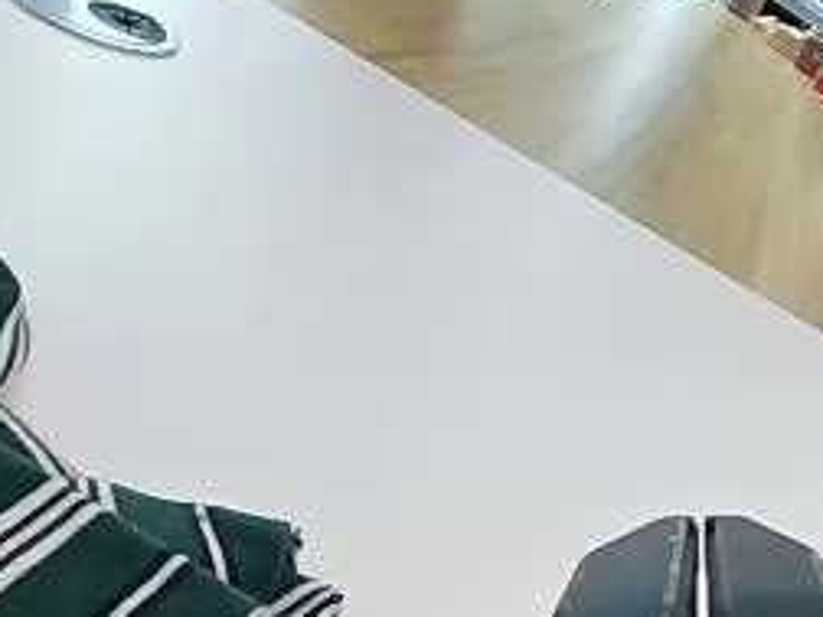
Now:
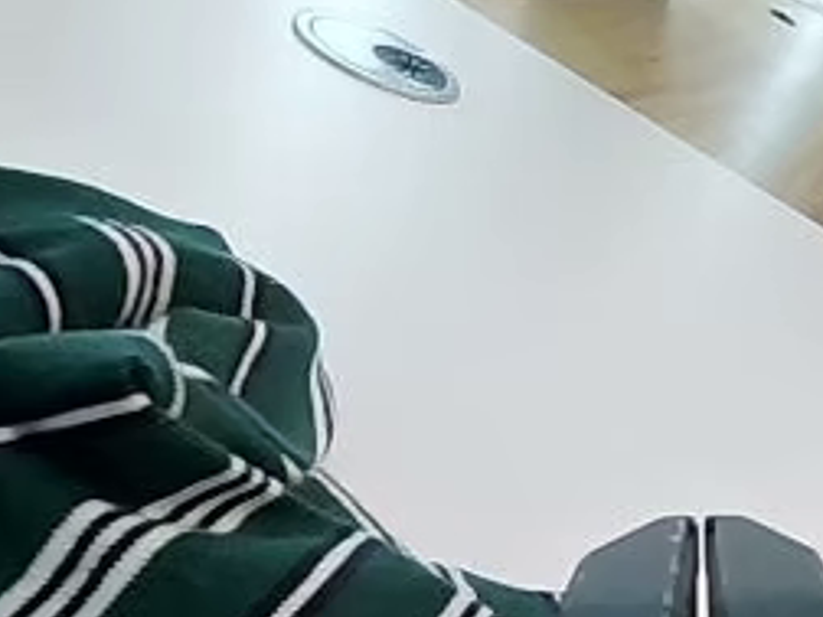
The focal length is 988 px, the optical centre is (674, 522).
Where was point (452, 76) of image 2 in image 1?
[173, 31]
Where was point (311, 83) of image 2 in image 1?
[9, 34]
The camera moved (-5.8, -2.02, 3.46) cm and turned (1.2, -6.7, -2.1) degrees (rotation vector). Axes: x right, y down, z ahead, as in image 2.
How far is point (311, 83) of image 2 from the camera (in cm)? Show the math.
Same point in image 1: (9, 34)
Lens distortion: small
Without the rotation = (9, 34) rotated by (-1.2, 6.7, 2.1) degrees = (187, 70)
Disparity in x = 187 − 311 = -124 px
Pixels from centre = 187 − 674 = -487 px
Depth = (focal length × move right − pixels from centre × move ahead) / disparity = (988 × (-5.8) − (-487) × 3.46) / (-124) = (-5730.4 − (-1685.02)) / (-124) = -4045.38 / (-124) = 32.6 cm
